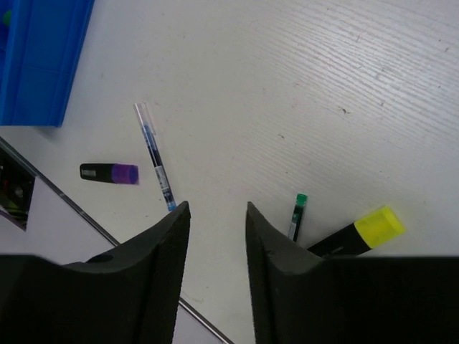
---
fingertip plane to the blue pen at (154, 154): 15.8 cm
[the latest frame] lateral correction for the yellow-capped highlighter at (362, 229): right: 12.3 cm
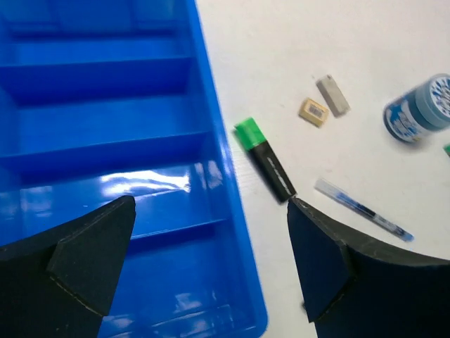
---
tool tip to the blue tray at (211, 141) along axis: 9.5 cm
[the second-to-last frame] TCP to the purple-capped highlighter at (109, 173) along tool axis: 15.6 cm
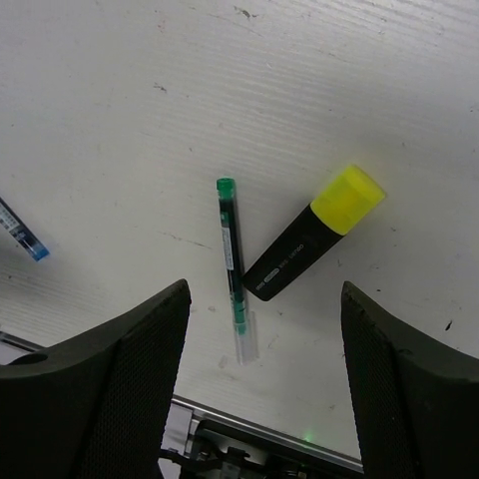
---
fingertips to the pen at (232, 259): 10.3 cm
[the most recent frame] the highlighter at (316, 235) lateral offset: right: 2.6 cm
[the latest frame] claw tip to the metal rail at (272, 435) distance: 24.2 cm
